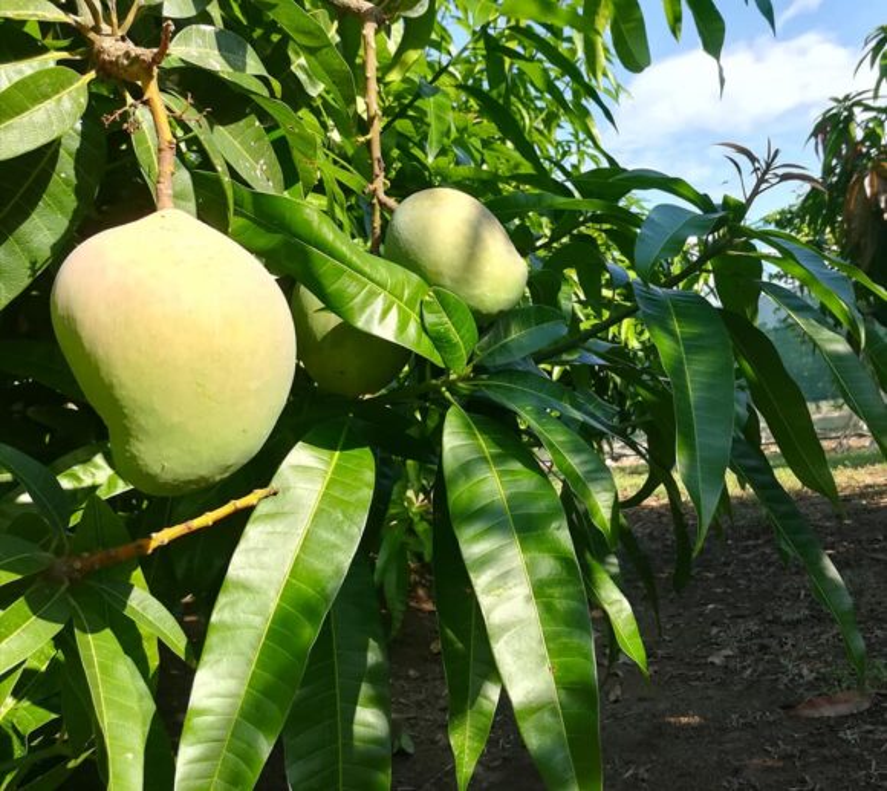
Comparing how far the unripe mango at pixel (175, 348) and the narrow elongated leaf at pixel (464, 651) are from the camera, the farther is the narrow elongated leaf.
The twig at pixel (152, 540) lies at roughly 0.611 m from the camera.
The depth at the point at (71, 615) is 0.641 m.
In this image, the depth of the point at (528, 589) is roughly 0.635 m.
The depth at the point at (266, 605) is 0.612 m.
The range from the camera to the point at (370, 274) is 0.667 m.
